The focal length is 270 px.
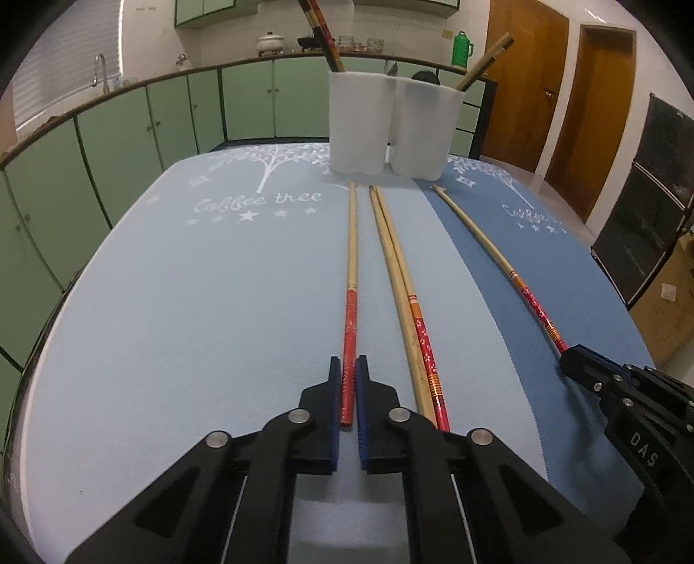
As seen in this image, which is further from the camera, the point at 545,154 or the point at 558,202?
the point at 545,154

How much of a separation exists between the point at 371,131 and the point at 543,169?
299.7 cm

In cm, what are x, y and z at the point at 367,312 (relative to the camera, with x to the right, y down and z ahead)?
(1.2, 1.0, 15.8)

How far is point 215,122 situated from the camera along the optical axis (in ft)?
5.357

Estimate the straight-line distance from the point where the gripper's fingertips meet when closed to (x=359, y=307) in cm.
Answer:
4.1

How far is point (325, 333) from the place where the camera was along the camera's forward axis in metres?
0.146

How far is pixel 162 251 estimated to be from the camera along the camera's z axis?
0.186 metres

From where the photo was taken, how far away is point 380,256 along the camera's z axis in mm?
192

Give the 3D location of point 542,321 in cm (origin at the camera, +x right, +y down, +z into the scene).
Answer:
(14.2, 2.0, 15.5)

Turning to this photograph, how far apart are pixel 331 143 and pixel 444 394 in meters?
0.276

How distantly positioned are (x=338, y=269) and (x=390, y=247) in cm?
4.3

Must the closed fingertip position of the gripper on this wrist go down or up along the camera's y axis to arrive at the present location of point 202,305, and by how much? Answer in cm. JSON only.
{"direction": "up", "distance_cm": 2.8}

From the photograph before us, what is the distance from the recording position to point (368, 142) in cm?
25.8

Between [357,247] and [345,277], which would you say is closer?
[345,277]

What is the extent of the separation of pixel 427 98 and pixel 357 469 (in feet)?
1.032

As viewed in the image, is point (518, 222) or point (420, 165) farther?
point (420, 165)

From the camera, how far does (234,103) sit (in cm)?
161.8

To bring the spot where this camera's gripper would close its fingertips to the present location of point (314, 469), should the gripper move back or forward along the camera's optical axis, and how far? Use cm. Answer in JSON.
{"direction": "back", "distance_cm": 6.8}

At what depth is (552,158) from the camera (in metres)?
1.877

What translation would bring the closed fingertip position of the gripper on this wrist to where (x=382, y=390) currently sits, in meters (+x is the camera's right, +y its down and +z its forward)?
(0.013, 0.000, -0.038)

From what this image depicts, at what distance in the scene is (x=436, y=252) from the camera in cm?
20.0

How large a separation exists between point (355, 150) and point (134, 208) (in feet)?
0.913

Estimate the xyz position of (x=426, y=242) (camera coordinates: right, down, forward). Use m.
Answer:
(0.065, -0.043, 0.208)

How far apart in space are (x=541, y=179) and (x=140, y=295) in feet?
10.433

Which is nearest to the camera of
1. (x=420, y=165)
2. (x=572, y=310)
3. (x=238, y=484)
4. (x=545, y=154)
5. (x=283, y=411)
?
(x=238, y=484)

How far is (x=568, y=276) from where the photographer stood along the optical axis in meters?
0.198

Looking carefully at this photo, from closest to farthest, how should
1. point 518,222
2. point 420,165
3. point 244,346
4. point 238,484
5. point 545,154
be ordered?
point 238,484 → point 244,346 → point 518,222 → point 420,165 → point 545,154
